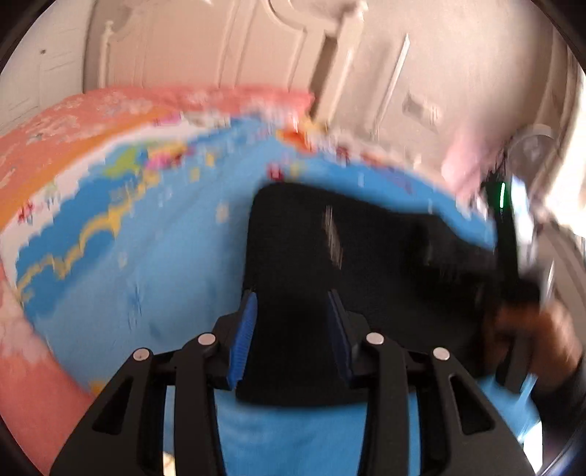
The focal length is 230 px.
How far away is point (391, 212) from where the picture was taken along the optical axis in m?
0.246

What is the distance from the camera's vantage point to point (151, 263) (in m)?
0.188

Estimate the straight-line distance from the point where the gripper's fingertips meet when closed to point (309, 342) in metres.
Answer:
0.033

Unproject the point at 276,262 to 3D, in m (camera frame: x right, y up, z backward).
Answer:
(-0.014, -0.015, -0.177)

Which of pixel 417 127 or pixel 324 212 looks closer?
pixel 324 212

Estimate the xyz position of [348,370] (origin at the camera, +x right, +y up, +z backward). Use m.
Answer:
(0.018, -0.042, -0.065)

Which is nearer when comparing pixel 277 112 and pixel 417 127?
pixel 277 112

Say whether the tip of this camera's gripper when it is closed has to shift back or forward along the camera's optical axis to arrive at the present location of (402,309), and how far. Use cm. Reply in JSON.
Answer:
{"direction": "forward", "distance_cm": 4.0}

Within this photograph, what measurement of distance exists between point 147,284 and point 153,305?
0.023m

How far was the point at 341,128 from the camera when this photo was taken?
2.636ft

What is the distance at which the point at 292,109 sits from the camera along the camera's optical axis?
617 mm

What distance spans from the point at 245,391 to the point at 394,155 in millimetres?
834

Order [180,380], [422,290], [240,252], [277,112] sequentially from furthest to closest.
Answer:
[277,112] > [240,252] > [422,290] > [180,380]

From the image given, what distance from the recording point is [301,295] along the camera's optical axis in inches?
6.30

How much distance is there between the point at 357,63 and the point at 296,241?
0.875 m

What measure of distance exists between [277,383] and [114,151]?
0.473 m

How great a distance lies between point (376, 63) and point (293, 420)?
3.345ft

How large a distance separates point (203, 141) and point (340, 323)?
0.453 m

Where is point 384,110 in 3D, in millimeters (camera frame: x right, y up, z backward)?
(364, 538, -757)

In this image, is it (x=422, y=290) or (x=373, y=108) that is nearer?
(x=422, y=290)

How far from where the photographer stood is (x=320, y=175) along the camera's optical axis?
0.373 m

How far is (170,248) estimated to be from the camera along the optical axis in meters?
0.205

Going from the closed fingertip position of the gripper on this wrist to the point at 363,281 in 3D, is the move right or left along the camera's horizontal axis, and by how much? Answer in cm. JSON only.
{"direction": "right", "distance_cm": 5.7}

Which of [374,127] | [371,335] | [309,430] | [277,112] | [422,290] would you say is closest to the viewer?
[371,335]

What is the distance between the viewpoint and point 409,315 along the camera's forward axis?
0.552ft

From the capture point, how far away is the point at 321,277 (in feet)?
0.570

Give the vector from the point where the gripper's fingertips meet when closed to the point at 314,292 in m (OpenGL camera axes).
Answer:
(0.015, -0.001, -0.032)
